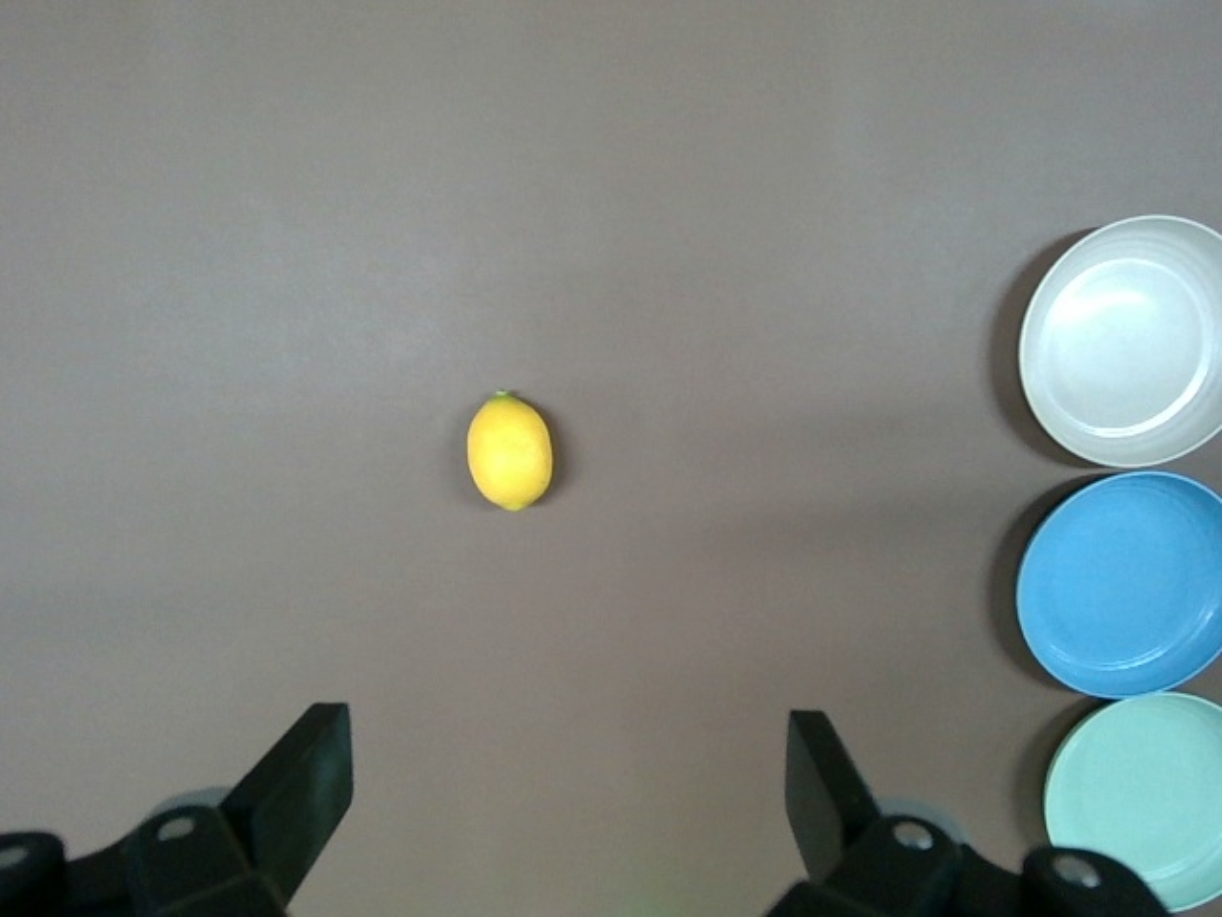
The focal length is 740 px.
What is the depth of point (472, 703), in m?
0.612
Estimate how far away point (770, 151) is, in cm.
54.9
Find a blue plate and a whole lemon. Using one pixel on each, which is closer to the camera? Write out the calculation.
Blue plate: at (1121, 568), depth ≈ 59.9 cm
Whole lemon: at (506, 438), depth ≈ 52.8 cm
Depths: 52.8 < 59.9
Answer: whole lemon
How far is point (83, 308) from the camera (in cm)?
55.4
